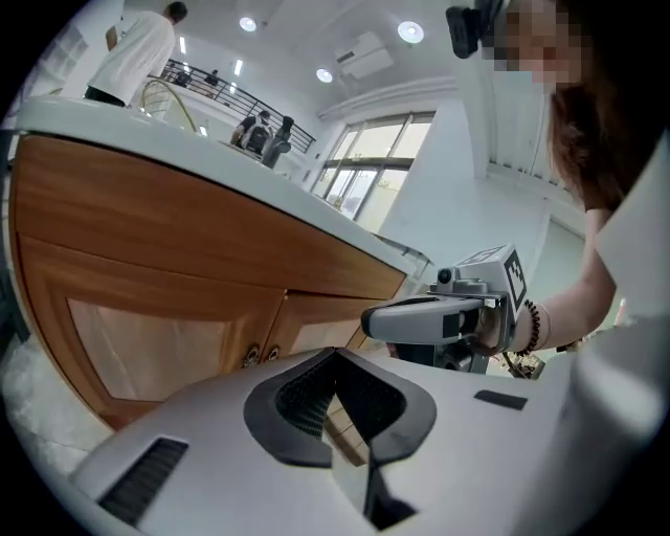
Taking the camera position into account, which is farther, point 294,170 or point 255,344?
point 294,170

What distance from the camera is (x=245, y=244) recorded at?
0.12 m

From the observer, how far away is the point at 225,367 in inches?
6.19

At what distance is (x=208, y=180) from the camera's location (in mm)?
80

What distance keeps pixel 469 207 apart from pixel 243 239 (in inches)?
107.78

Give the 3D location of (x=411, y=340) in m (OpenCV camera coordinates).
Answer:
(0.060, 0.055, 0.109)

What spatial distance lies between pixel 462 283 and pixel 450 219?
249.3 cm

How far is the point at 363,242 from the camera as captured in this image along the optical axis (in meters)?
0.20

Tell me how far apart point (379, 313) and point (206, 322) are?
158 millimetres

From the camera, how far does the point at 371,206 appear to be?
3329 millimetres

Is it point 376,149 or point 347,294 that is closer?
point 347,294

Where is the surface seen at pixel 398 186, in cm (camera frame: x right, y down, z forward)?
(132.8, -173.4, 294.5)

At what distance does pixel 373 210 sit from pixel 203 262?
11.641 ft

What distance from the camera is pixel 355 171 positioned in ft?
12.48

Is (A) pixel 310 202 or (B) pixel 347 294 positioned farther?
(B) pixel 347 294

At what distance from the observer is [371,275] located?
253 mm

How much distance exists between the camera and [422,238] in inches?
86.92

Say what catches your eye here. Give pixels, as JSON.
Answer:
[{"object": "shut cabinet door", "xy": [157, 347]}]
